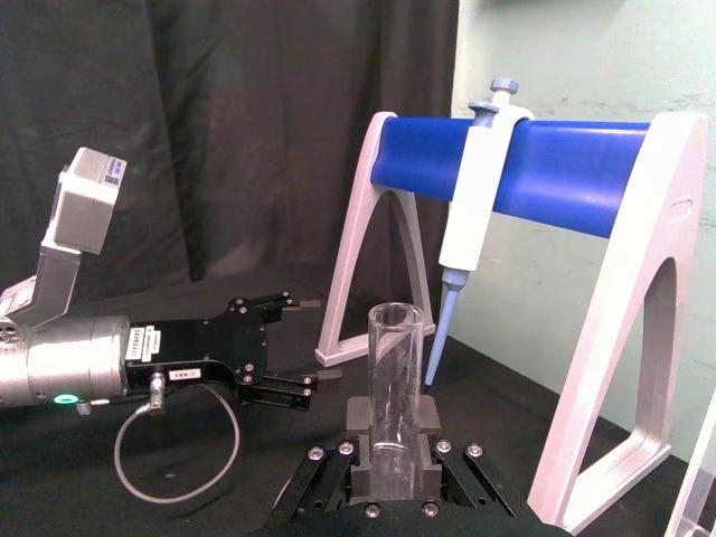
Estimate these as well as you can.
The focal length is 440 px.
**For this image, determine the depth of point <55, 328>. Measure in mm. Roughly is fine.**
About 290 millimeters.

**What's the depth to point <314, 339>? Measure in mm. Roughly is fine.**
About 563 millimeters.

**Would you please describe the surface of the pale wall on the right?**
The pale green wall looks slightly uneven, with some faint scuffs and marks.

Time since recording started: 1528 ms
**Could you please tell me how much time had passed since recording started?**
1528 ms had passed since recording started.

**Is the distance from the camera to point <95, 472> smaller than the distance from the camera to point <27, 291>? Write 1 for yes and 0 for no.**
0

**Verify: the blue-barred stand at pixel <582, 179> has smaller depth from the camera than the upright test tube at pixel <394, 380>. Write 1 for yes and 0 for no.**
0

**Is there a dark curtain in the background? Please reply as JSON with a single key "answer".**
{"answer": "yes"}

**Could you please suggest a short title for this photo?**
Robot Grippers at a Lab Bench

